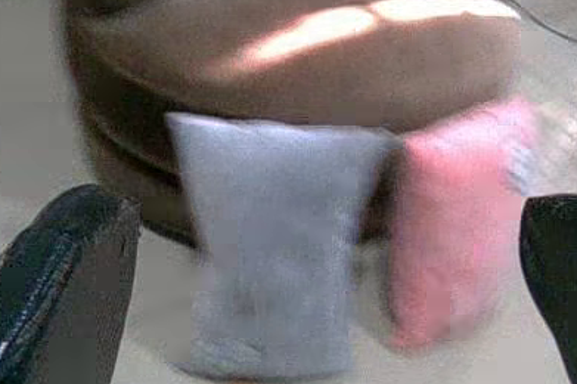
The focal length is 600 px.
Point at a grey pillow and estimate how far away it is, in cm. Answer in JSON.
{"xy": [269, 238], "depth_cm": 72.6}
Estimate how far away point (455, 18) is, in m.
0.963
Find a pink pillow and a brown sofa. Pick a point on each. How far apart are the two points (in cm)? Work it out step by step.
Pink pillow: pixel (456, 217), depth ≈ 83.4 cm
Brown sofa: pixel (300, 40), depth ≈ 83.3 cm
Difference across the image ≈ 32.8 cm
Depth difference = 83.4 - 83.3 = 0.1 cm
Distance = sqrt(difference across the image^2 + depth difference^2) = sqrt(32.8^2 + 0.1^2) = 32.8 cm
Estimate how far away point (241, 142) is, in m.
0.718
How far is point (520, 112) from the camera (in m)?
0.892
